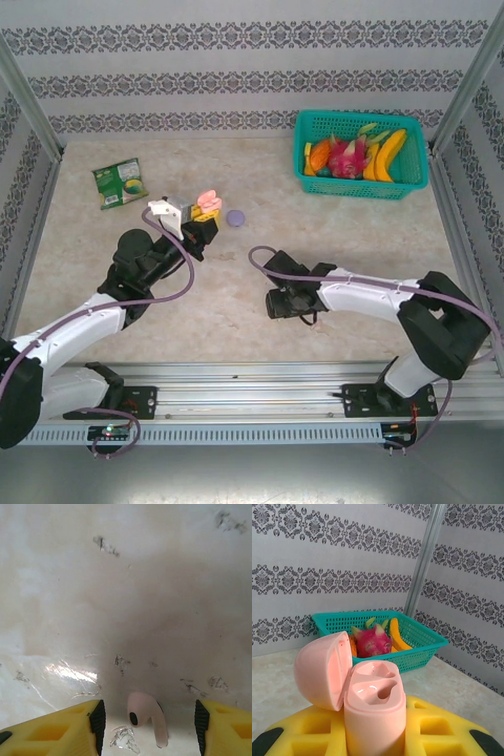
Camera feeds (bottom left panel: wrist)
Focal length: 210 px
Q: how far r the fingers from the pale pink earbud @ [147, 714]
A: Approx. 1.0cm
